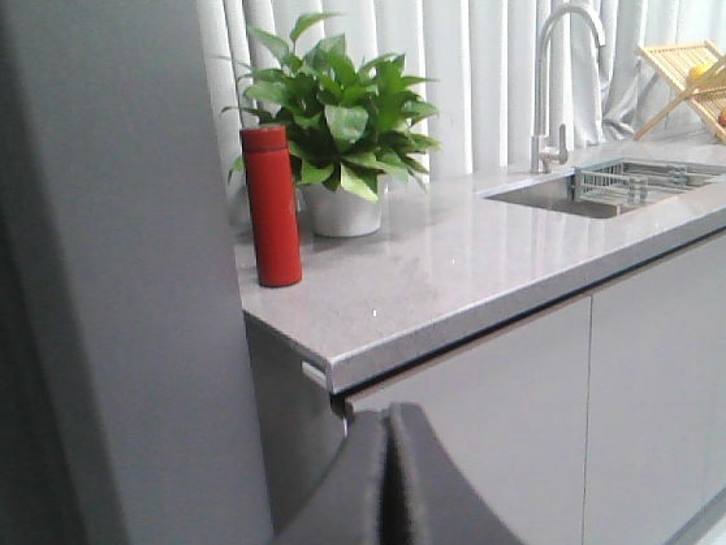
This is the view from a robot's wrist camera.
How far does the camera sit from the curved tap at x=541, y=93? Approximately 172.5 centimetres.
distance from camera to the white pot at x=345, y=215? Maybe 116.8 centimetres.
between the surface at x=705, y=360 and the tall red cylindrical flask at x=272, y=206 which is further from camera The farther one is the surface at x=705, y=360.
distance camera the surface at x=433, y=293 Maybe 89.6 centimetres.
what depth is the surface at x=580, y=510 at Roughly 113.6 centimetres from the viewpoint.
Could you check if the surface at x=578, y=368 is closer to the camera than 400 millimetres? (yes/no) no
